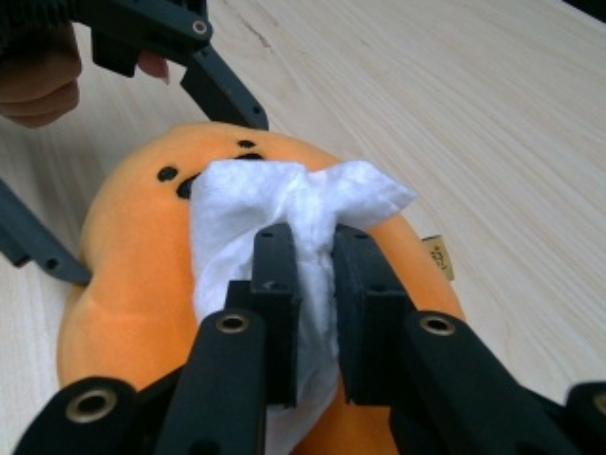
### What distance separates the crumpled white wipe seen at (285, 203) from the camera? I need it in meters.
Approximately 0.103 m.

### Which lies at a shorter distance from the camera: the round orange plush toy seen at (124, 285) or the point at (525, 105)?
That would be the round orange plush toy seen at (124, 285).

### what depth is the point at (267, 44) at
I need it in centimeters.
About 33.6 cm from the camera.

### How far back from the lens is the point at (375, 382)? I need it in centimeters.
Estimated at 7.5 cm.

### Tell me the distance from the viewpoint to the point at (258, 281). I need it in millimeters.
The point at (258, 281) sits about 74 mm away.

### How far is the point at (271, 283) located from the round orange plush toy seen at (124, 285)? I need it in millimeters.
44 mm

